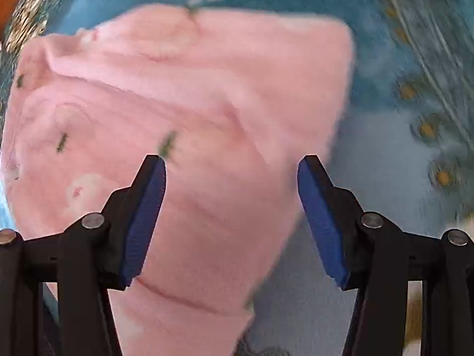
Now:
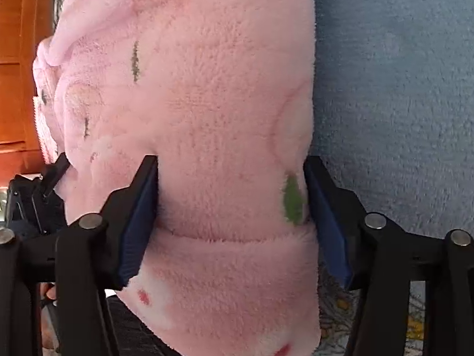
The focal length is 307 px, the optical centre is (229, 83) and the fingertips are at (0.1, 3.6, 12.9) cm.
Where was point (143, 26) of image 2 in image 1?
[189, 124]
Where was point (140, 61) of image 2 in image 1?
[177, 153]
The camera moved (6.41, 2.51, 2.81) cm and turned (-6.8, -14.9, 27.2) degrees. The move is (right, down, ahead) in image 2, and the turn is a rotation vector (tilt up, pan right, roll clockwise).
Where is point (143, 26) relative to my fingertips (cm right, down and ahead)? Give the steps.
Match in image 1: (189, 124)
Lens distortion: small
Corrected for the turn = (189, 124) rotated by (6.8, 14.9, -27.2) degrees = (281, 84)
Parallax in x = 281 - 143 = 138 px
Pixels from centre = 281 - 229 = 52 px
Depth = (focal length * move right - pixels from centre * move ahead) / parallax = (307 * 6.41 - 52 * 2.81) / 138 = (1967.87 - 146.12) / 138 = 1821.75 / 138 = 13.2 cm
Right of the camera ≈ -3.9 cm
Down from the camera ≈ -2.6 cm
From the fingertips = (right, down, depth) - fingertips = (-3.9, -2.6, 13.2) - (0.1, 3.6, 12.9) = (-4.0, -6.2, 0.3) cm
Between the fingers? no
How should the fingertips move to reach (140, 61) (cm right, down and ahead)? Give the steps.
Match in image 1: (177, 153)
Lens distortion: small
Corrected for the turn = (177, 153) rotated by (6.8, 14.9, -27.2) degrees = (283, 114)
Parallax in x = 283 - 140 = 143 px
Pixels from centre = 283 - 229 = 54 px
Depth = (focal length * move right - pixels from centre * move ahead) / parallax = (307 * 6.41 - 54 * 2.81) / 143 = (1967.87 - 151.74) / 143 = 1816.13 / 143 = 12.7 cm
Right of the camera = (x - centre x) * depth / focal length = (140 - 229) * 12.7 / 307 = -3.7 cm
Down from the camera = (y - centre y) * depth / focal length = (61 - 83) * 12.7 / 307 = -0.9 cm
From the fingertips = (right, down, depth) - fingertips = (-3.7, -0.9, 12.7) - (0.1, 3.6, 12.9) = (-3.8, -4.5, -0.2) cm
Between the fingers? no
